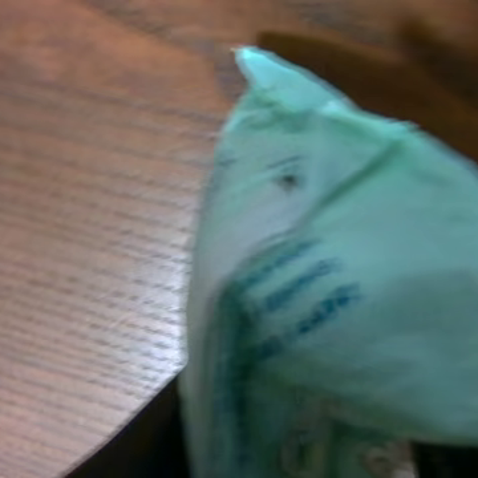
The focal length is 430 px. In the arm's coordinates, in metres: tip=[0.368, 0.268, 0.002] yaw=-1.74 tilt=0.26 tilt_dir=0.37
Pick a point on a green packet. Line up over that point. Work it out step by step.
Green packet: pixel (400, 320)
Going straight down, the gripper lands at: (293, 395)
Error right in the picture ≈ 0.022 m
Error up in the picture ≈ 0.017 m
Picture right, in the arm's axes = (cos(yaw), sin(yaw)) = (cos(-1.74), sin(-1.74)) = (-0.168, -0.986)
Picture up, in the arm's axes = (-sin(yaw), cos(yaw)) = (0.986, -0.168)
Move = error right · picture right + error up · picture up = 0.022 · (-0.168, -0.986) + 0.017 · (0.986, -0.168) = (0.013, -0.025) m
New position = tip + move = (0.368, 0.268) + (0.013, -0.025) = (0.381, 0.243) m
Length of the move = √(0.013² + (-0.025)²) = 0.028 m
Lined up already (within 0.02 m)? 0.028 ≥ 0.02, so no
